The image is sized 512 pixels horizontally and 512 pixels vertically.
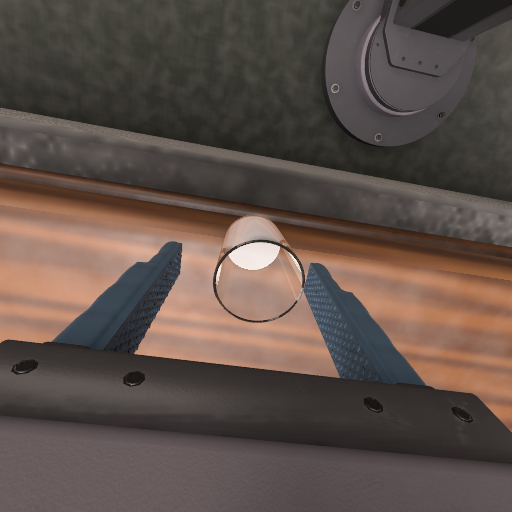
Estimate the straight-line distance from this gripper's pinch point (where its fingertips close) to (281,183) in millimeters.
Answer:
179

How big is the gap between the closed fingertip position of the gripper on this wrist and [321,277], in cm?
5.6

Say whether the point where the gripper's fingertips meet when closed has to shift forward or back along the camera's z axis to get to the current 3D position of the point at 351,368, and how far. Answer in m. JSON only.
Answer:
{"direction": "back", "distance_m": 0.087}

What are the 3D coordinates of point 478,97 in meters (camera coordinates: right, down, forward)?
(0.762, -0.543, 0.977)

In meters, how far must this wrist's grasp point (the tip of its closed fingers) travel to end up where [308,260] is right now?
0.12

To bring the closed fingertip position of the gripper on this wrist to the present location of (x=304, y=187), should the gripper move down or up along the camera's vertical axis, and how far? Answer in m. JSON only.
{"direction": "up", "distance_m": 0.094}

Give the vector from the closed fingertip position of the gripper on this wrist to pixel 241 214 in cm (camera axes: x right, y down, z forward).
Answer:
(-1.0, -6.0, 14.5)

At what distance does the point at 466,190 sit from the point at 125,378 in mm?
1351

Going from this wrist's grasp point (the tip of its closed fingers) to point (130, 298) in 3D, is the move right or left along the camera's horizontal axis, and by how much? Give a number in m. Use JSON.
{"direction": "left", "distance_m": 0.044}

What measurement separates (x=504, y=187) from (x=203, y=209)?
1281mm

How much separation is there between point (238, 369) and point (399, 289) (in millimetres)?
299

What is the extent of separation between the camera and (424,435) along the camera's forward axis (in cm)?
6.5

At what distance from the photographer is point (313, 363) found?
1.160 feet

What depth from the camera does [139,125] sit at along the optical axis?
94.5 cm

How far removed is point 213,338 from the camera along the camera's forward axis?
332 mm

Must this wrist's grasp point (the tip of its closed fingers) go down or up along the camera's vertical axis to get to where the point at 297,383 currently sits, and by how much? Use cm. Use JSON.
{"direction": "down", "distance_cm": 2.4}

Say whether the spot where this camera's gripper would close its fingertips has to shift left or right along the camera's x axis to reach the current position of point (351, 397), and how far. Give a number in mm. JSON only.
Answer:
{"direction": "right", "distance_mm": 32}

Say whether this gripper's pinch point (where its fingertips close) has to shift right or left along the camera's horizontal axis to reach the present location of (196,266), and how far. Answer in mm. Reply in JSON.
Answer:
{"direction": "left", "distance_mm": 54}

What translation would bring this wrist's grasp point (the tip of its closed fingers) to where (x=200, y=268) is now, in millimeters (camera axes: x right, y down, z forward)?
(-50, 4, 92)

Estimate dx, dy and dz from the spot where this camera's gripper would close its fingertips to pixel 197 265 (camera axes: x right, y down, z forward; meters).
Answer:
(-0.053, 0.001, 0.090)
